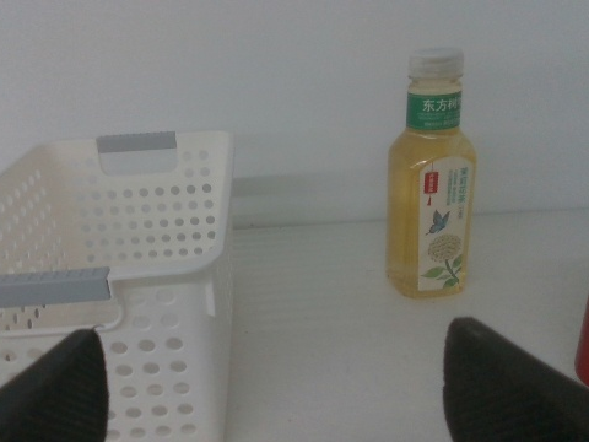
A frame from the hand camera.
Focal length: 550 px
How far off is the dustbin at column 160, row 210 from whoever took this picture?
519 millimeters
From the dustbin at column 160, row 210, how far is the tea bottle at column 432, row 184?
247 millimeters
Please report the distance between the lens and the tea bottle at column 432, row 184.
446 millimeters
Please verify whether the lens is less than 300 millimeters from point column 346, row 138.
no
Does point column 393, row 162 sit beyond the 600 millimeters mark from the camera?
no
Please give distance of point column 540, row 249 from point column 346, row 138.
224 millimeters
Please tell me the depth of point column 179, row 235 as seen from the camera.
529 millimeters
